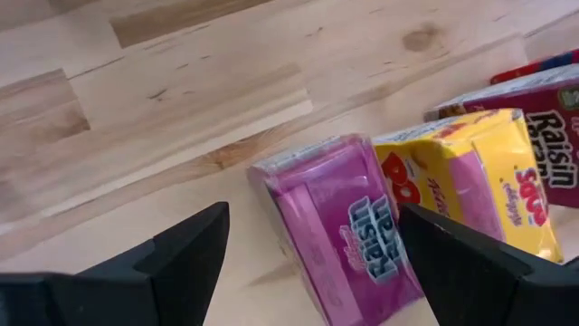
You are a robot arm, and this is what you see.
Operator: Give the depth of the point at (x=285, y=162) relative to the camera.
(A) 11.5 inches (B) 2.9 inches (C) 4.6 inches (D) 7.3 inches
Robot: (C) 4.6 inches
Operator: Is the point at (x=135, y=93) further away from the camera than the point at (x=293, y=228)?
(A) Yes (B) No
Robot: (A) Yes
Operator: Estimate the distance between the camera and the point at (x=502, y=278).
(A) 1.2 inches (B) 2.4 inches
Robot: (B) 2.4 inches
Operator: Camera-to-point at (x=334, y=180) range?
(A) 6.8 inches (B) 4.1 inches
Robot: (B) 4.1 inches
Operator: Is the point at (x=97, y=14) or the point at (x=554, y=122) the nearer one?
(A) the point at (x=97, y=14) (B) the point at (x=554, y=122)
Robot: (B) the point at (x=554, y=122)
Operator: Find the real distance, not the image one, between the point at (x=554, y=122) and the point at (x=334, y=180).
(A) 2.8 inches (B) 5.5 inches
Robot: (B) 5.5 inches
